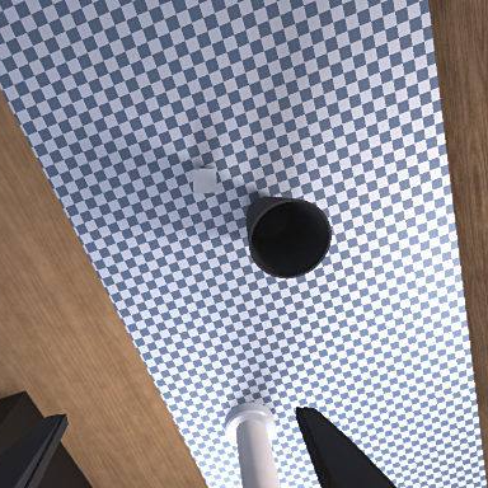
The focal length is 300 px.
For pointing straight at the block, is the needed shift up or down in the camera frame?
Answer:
Head up to aim at the block.
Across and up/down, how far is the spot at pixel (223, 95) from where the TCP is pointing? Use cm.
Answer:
Correction is 3.5 centimeters right and 16.4 centimeters up.
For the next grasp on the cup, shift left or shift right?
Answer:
Right, as far as I can tell.
